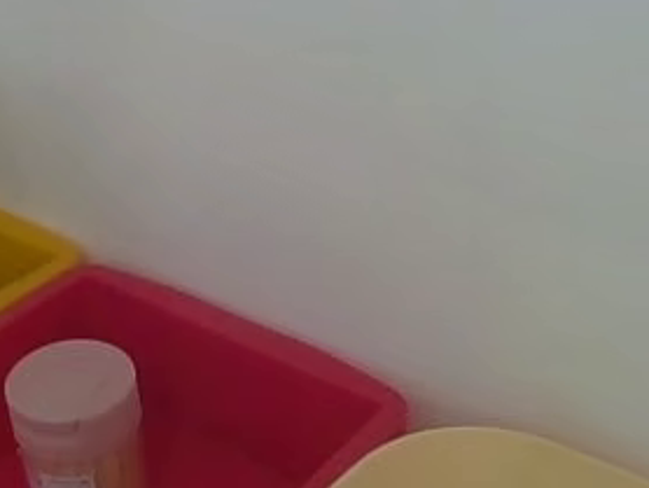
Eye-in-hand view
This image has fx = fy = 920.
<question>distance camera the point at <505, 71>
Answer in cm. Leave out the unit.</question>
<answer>29.7</answer>
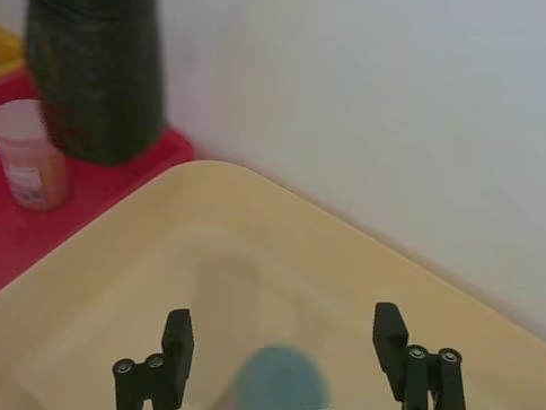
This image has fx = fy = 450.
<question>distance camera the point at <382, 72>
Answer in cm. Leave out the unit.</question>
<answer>27.8</answer>
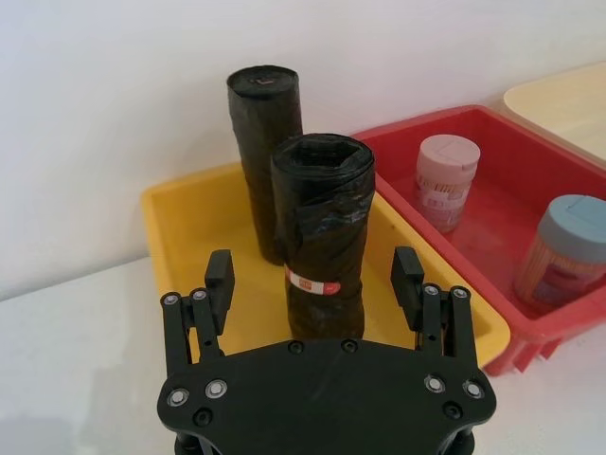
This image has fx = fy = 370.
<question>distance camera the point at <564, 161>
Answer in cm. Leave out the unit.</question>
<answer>33.9</answer>
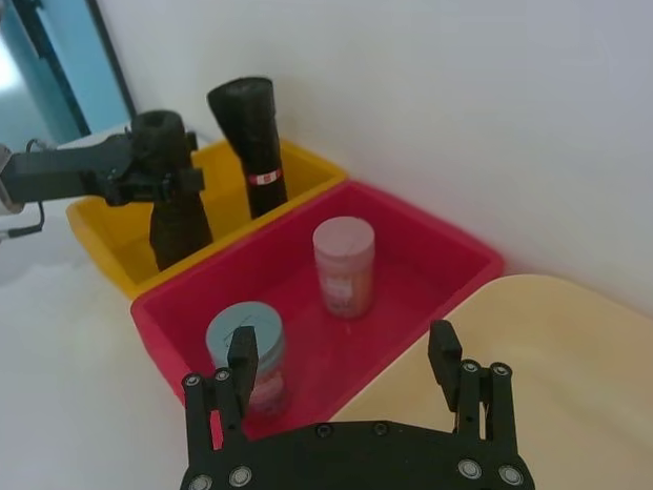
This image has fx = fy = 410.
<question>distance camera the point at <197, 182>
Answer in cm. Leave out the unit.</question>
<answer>32.9</answer>
